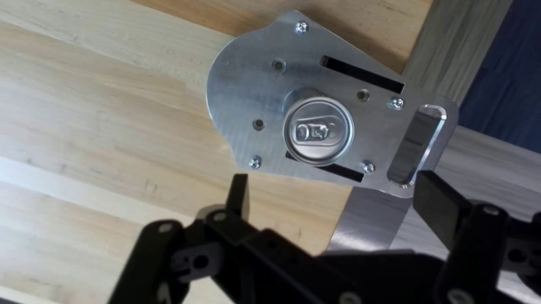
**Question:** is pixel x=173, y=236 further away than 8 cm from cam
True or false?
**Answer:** True.

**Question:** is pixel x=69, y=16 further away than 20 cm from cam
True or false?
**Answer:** True.

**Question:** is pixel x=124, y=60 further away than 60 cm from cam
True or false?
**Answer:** False.

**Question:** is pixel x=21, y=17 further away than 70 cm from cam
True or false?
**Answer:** False.

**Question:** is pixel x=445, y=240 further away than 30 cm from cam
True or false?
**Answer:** False.

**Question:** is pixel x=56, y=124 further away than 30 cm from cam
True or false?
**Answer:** True.

